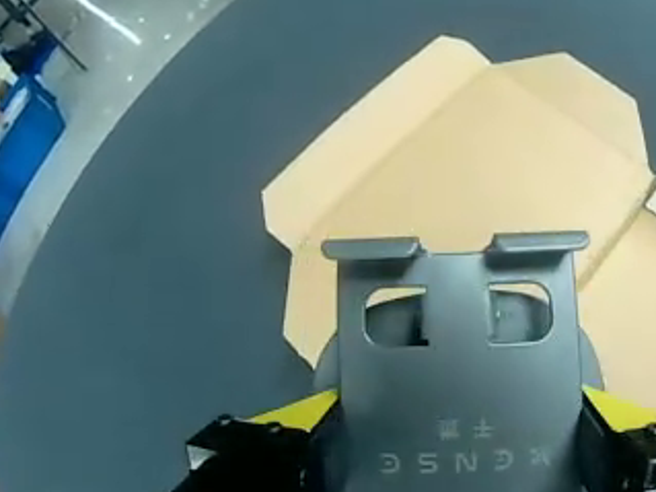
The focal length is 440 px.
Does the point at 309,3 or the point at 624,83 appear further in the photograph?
the point at 309,3

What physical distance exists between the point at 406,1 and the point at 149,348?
0.387 metres

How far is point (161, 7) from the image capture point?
1855 mm

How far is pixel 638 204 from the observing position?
0.689 feet

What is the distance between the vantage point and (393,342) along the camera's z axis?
11.0 centimetres

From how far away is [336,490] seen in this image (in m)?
0.096

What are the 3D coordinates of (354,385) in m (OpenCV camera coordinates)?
(0.005, 0.035, 0.104)

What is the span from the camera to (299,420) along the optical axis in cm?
9.6

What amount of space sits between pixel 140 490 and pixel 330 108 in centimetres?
36.2

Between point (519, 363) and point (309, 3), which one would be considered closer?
point (519, 363)

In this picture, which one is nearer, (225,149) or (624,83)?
(624,83)

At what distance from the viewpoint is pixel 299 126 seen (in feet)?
1.154

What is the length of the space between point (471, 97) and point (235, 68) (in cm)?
24.8

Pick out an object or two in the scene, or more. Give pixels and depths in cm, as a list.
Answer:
- metal phone stand (449, 350): 9.9 cm

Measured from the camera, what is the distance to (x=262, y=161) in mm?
352

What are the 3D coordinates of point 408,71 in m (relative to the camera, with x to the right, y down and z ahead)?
(0.050, -0.120, 0.277)

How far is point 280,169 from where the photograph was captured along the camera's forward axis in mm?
343

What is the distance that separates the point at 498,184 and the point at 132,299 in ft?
1.030
